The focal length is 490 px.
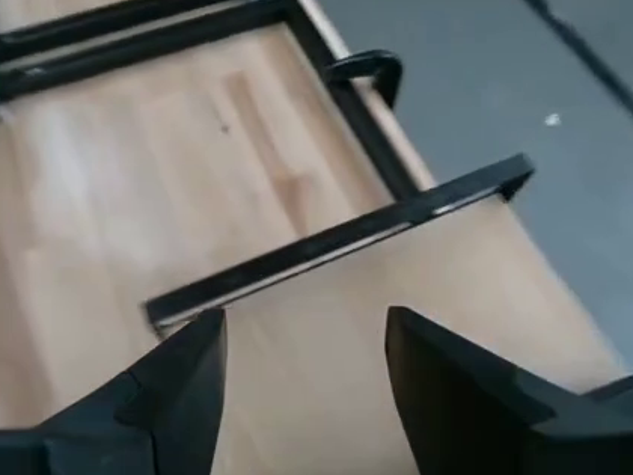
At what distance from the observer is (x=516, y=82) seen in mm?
1707

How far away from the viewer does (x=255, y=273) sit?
228 millimetres

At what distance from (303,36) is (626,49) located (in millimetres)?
1759

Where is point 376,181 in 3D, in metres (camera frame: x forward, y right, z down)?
(0.462, 0.053, -0.051)

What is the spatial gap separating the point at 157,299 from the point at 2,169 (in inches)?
12.64

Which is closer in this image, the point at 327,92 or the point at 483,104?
the point at 327,92

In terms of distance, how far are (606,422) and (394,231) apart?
0.20m

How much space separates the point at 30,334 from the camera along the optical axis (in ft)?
1.20

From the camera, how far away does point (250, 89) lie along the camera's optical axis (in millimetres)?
496

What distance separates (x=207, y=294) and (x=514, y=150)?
1536mm

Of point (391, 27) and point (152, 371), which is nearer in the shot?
point (152, 371)

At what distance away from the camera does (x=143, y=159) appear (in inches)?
17.67

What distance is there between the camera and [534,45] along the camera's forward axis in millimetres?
1791

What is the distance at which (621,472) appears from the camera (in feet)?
0.16

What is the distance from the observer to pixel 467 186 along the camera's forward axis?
26.9 centimetres

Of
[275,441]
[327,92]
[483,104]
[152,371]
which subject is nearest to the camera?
[152,371]

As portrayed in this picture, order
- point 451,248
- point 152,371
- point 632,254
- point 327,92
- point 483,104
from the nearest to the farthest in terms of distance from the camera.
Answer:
point 152,371
point 451,248
point 327,92
point 632,254
point 483,104

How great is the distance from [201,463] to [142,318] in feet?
1.08

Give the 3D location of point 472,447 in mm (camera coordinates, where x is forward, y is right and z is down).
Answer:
(74, 23, 31)

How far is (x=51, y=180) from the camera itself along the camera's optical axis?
43.0 centimetres

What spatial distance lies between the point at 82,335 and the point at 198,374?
34.8 centimetres

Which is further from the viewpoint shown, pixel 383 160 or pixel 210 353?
pixel 383 160

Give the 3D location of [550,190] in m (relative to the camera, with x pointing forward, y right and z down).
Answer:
(1.528, 0.688, -0.138)
